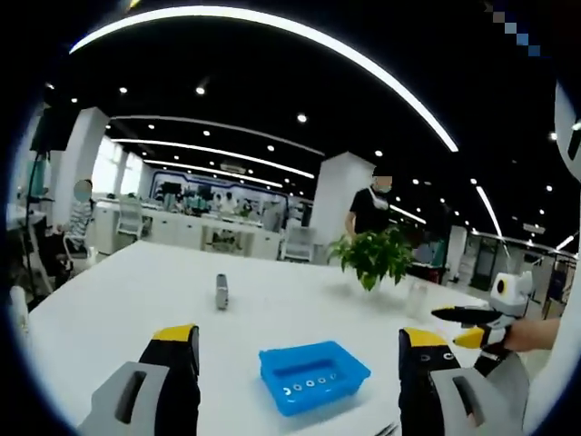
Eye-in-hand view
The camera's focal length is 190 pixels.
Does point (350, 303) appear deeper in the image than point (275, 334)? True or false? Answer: true
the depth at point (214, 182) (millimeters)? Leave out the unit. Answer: 4929
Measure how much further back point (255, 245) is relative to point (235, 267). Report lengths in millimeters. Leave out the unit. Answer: 1889
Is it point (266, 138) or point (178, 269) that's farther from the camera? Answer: point (266, 138)
